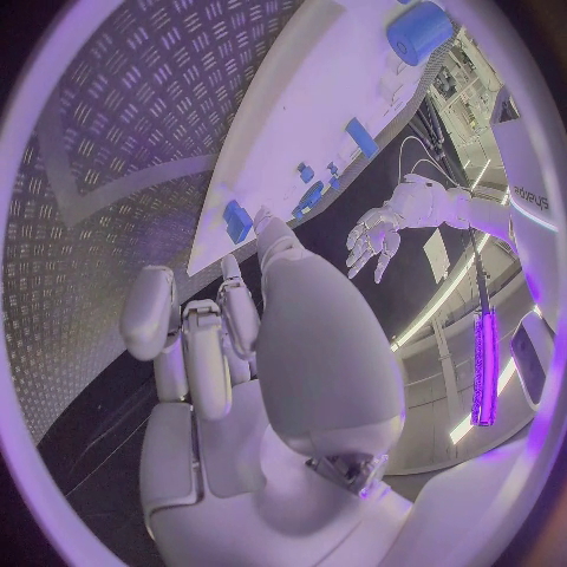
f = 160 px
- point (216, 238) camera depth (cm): 16.2
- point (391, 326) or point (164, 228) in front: point (164, 228)
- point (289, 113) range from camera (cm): 7.5
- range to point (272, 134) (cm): 8.4
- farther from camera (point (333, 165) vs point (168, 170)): point (333, 165)
